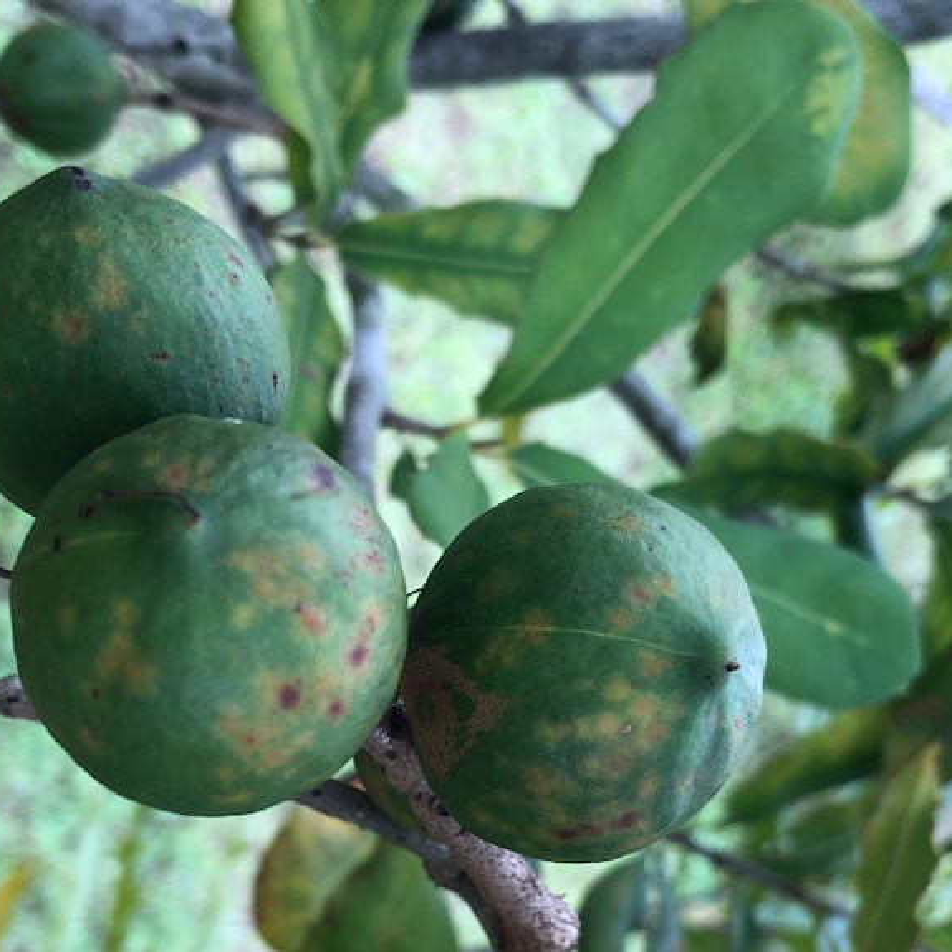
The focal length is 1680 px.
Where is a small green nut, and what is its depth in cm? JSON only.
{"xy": [209, 615], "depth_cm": 13.3}
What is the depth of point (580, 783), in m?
0.15
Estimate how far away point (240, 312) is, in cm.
15.7
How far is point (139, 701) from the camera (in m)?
0.13
